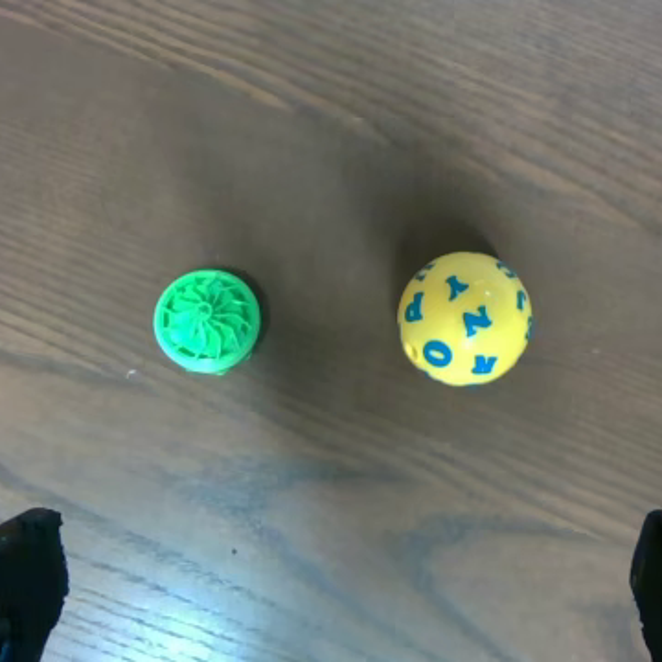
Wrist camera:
Prompt: To put the yellow ball at the image centre by sliding the object itself, should it move right or left?
Response: left

Prompt: If the camera had to face away from the yellow ball, which way would it rotate, right or left?
Response: left

Prompt: Is the green ridged toy in the direction the gripper goes when it moves right in the camera image?
Response: no

Prompt: Turning the image 90 degrees counterclockwise, in which half would the green ridged toy land, bottom or top?
Response: bottom

